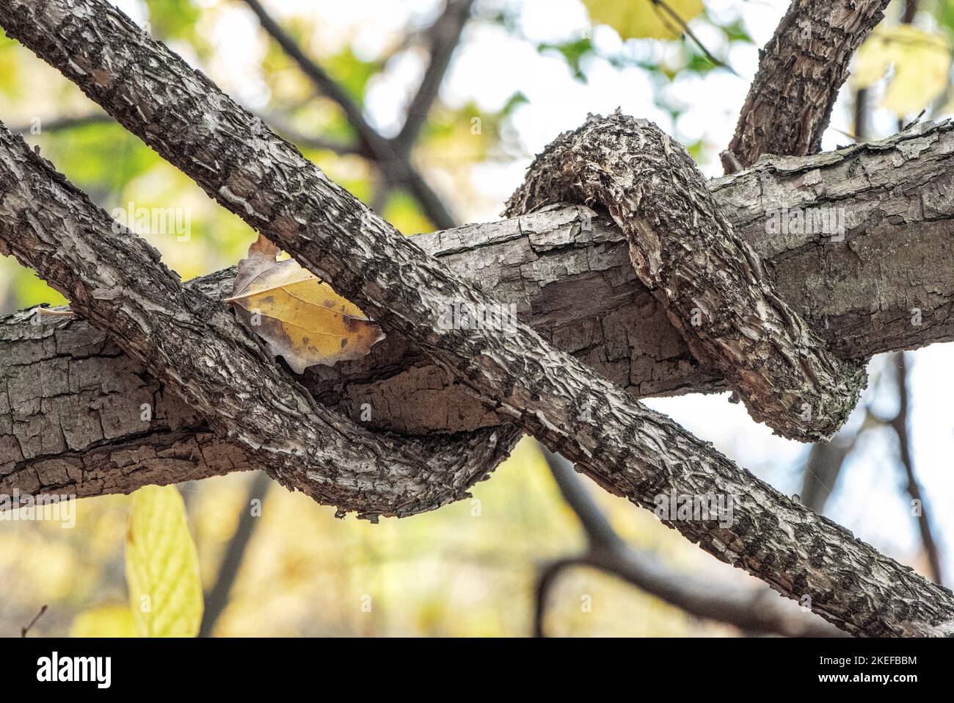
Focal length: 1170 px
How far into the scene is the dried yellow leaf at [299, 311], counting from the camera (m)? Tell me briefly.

Around 0.463 metres.

